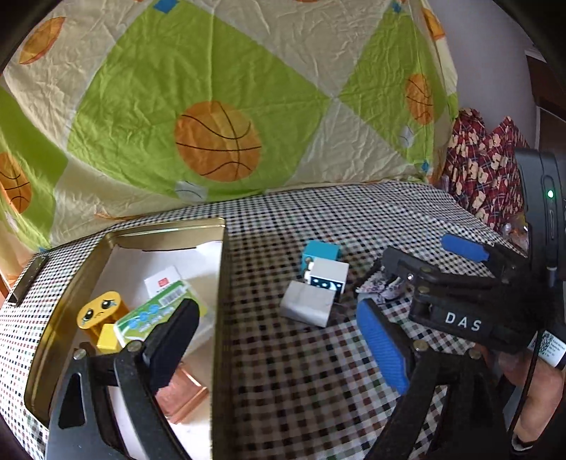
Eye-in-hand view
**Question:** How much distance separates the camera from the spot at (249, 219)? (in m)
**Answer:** 0.372 meters.

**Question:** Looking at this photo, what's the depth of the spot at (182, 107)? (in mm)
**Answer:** 287 millimeters.

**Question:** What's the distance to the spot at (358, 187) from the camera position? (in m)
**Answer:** 0.481 meters.

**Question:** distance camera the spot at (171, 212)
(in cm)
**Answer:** 40.9 centimeters.

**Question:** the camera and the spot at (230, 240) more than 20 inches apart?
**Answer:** No.

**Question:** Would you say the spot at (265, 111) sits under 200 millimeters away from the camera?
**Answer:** No.

